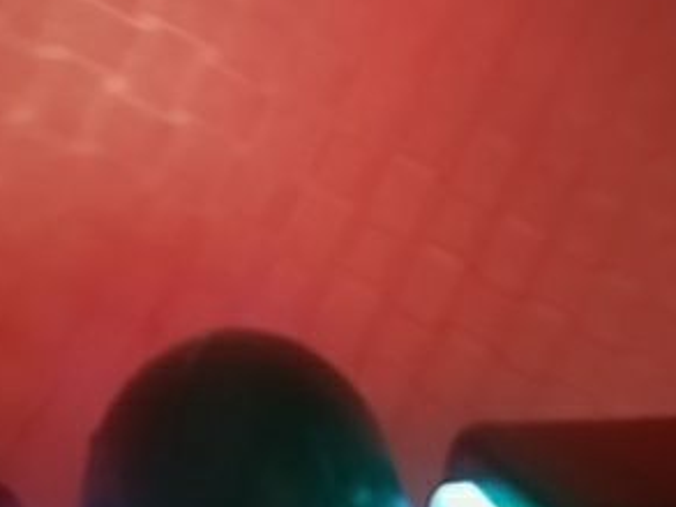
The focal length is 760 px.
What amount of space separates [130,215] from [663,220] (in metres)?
0.08

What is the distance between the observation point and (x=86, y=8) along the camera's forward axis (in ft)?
0.32

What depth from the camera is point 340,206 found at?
108 millimetres

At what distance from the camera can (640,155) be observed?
11.9 cm

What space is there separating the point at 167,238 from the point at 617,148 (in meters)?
0.07

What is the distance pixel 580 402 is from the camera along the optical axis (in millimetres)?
119

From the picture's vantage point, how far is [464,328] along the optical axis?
11.4 cm

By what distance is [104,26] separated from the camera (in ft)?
0.32

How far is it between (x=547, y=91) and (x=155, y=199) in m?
0.06

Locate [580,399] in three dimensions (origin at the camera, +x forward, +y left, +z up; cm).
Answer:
(11.9, -3.7, -2.2)

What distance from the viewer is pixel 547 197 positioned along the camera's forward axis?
11.6cm

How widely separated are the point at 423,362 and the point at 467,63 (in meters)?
0.04

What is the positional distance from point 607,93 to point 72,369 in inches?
3.44

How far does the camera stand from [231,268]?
0.10 metres

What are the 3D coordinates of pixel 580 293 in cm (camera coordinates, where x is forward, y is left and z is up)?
(11.9, -3.6, -0.6)

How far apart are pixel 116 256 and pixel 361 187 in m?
0.04

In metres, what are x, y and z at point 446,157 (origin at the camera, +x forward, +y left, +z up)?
(0.111, -0.016, 0.014)

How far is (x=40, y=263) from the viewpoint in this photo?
0.320 feet
